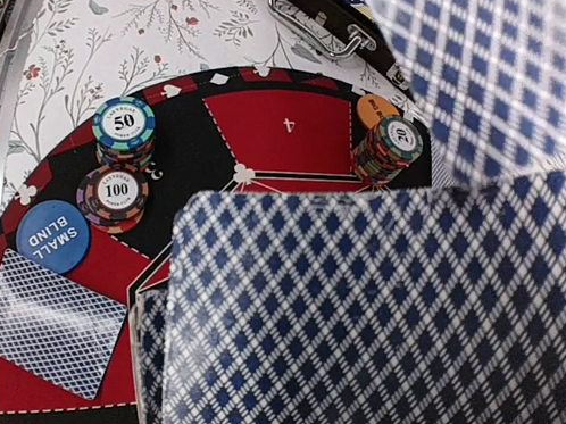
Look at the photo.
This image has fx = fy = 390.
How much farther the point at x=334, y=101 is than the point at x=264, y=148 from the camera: 4.5 centimetres.
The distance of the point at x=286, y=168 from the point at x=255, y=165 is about 2.5 centimetres.
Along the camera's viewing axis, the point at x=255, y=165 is 28.0 centimetres out.
